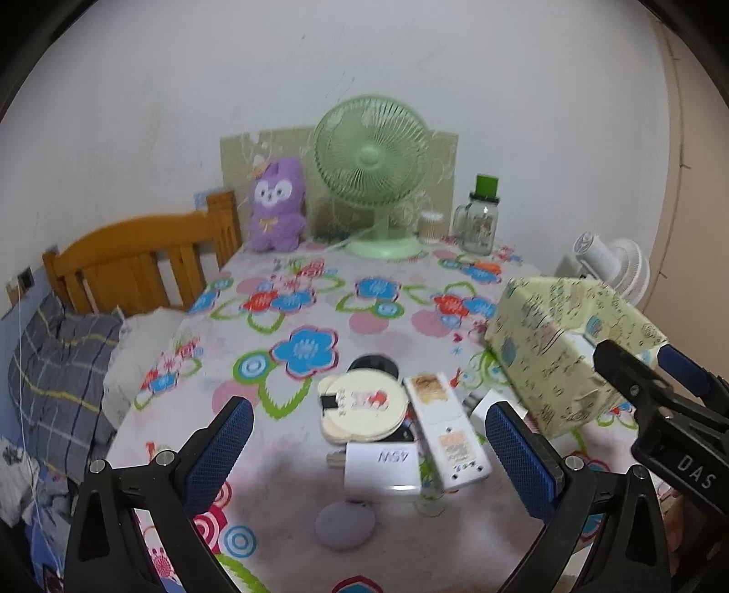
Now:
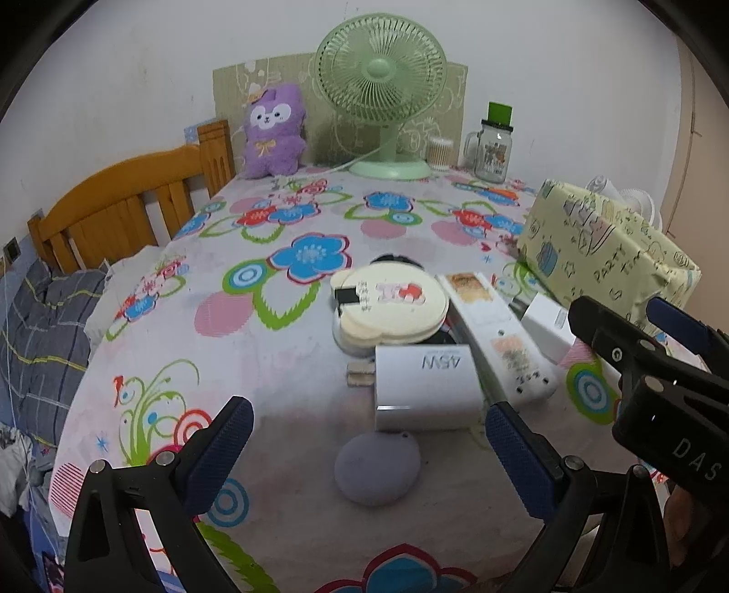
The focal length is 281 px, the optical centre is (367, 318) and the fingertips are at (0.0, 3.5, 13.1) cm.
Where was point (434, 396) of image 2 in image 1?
[386, 480]
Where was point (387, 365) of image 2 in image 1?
[353, 459]
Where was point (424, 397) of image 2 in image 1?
[378, 481]
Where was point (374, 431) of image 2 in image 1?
[344, 500]
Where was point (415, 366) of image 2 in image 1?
[373, 459]
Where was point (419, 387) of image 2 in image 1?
[375, 474]
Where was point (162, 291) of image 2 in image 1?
[181, 370]
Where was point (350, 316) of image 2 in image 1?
[330, 419]
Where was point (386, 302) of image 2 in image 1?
[358, 408]
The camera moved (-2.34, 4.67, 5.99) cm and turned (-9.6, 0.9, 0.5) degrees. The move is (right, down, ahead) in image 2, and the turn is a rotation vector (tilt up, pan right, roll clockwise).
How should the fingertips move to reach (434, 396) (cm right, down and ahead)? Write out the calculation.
Match in image 1: (386, 480)
Lens distortion: large, but it has little effect on this depth
Corrected for the turn = (386, 480) rotated by (9.6, -0.9, -0.5) degrees = (381, 422)
Shift in x = 381 - 434 = -53 px
Pixels from centre = 381 - 367 = 14 px
Depth = (focal length · move right - pixels from centre · move ahead) / shift = (281 · (-2.34) - 14 · 5.99) / (-53) = (-657.54 - 83.86) / (-53) = -741.4 / (-53) = 14.0 cm
Right of the camera ≈ 3.5 cm
Down from the camera ≈ 4.0 cm
Offset = (right, down, depth) - fingertips = (3.5, 4.0, 14.0) - (0.0, 3.5, 13.1) = (3.5, 0.5, 0.9) cm
Is that point where the fingertips would close? maybe
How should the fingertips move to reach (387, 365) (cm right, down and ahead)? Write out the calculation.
Match in image 1: (353, 459)
Lens distortion: too large to triangulate
Depth by eye ≈ 14.8 cm
Right of the camera = (x - centre x) · depth / focal length = (387 - 367) · 14.8 / 281 = 1.1 cm
Down from the camera = (y - centre y) · depth / focal length = (365 - 318) · 14.8 / 281 = 2.5 cm
Offset = (right, down, depth) - fingertips = (1.1, 2.5, 14.8) - (0.0, 3.5, 13.1) = (1.1, -1.0, 1.7) cm
Is that point where the fingertips would close? no
